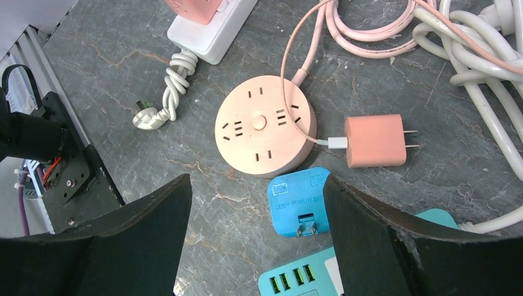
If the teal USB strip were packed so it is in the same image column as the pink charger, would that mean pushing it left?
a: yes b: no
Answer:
b
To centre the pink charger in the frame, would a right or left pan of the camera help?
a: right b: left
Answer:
a
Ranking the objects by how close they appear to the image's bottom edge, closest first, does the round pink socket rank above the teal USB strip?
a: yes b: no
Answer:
b
